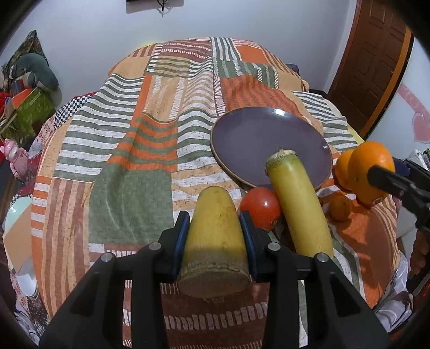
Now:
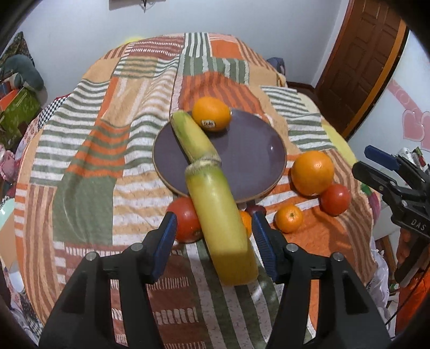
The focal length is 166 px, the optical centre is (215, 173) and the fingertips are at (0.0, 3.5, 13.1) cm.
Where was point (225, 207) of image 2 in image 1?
[309, 193]
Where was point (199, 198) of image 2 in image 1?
[286, 186]
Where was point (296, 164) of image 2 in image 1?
[340, 160]
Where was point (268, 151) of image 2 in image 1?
[319, 149]
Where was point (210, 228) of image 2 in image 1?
[297, 215]
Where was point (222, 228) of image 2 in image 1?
[310, 214]
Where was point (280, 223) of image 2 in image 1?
[335, 211]
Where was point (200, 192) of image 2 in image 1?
[287, 180]
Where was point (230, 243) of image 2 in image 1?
[318, 229]
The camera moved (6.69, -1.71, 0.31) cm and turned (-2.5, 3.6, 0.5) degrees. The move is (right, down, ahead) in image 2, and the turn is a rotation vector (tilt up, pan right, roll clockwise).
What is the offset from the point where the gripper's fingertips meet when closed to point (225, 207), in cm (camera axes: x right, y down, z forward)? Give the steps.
Same point in image 1: (309, 193)
Lens distortion: too large to triangulate
Estimated depth ≈ 13.1 cm
Right of the camera = (x − centre x) × depth ÷ focal length = (225 − 215) × 13.1 ÷ 166 = 0.8 cm
Down from the camera = (y − centre y) × depth ÷ focal length = (207 − 173) × 13.1 ÷ 166 = 2.7 cm
From the fingertips = (right, down, depth) − fingertips = (0.8, 2.7, 13.1) − (0.0, 3.5, 13.1) = (0.8, -0.8, 0.0) cm
Between the fingers? yes
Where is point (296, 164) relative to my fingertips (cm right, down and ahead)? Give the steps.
Same point in image 1: (340, 160)
Lens distortion: too large to triangulate
Estimated depth ≈ 20.3 cm
Right of the camera ≈ 10.8 cm
Down from the camera ≈ -1.2 cm
From the fingertips = (right, down, depth) − fingertips = (10.8, -1.2, 20.3) − (0.0, 3.5, 13.1) = (10.8, -4.7, 7.2) cm
Between the fingers? no
